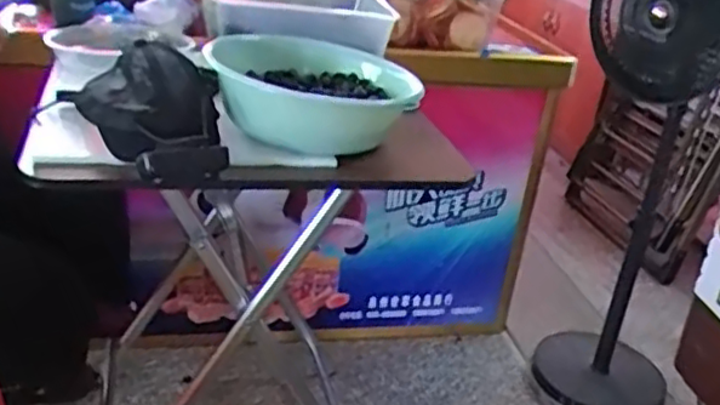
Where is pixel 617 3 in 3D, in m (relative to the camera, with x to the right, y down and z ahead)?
(0.475, -0.368, 1.402)

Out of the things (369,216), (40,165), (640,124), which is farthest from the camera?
(640,124)

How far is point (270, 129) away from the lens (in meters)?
1.012

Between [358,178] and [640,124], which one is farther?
[640,124]

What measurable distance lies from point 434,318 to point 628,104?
1063 millimetres

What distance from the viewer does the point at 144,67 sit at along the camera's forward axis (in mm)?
1134

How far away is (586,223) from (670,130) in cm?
119.4

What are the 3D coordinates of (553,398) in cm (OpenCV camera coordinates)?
(43.0, 43.5, 168.9)

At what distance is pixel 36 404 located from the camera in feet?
4.965

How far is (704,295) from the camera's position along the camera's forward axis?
149.7 cm

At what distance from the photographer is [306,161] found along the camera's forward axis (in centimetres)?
98.2

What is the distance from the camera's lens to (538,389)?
169.7 centimetres

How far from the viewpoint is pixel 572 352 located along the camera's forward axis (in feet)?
5.806

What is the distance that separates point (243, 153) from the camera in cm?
105.1

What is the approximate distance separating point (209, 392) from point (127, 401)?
0.594 feet

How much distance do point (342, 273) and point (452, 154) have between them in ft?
2.386

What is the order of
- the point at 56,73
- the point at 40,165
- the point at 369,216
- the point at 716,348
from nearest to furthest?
1. the point at 40,165
2. the point at 56,73
3. the point at 716,348
4. the point at 369,216

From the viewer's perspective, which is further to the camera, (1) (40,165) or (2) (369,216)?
(2) (369,216)

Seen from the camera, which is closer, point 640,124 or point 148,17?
point 148,17

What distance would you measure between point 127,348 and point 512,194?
0.916 metres

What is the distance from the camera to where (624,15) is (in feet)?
4.638

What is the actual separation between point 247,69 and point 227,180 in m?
0.253

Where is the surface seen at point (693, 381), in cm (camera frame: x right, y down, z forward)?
(67.4, 36.1, 153.4)
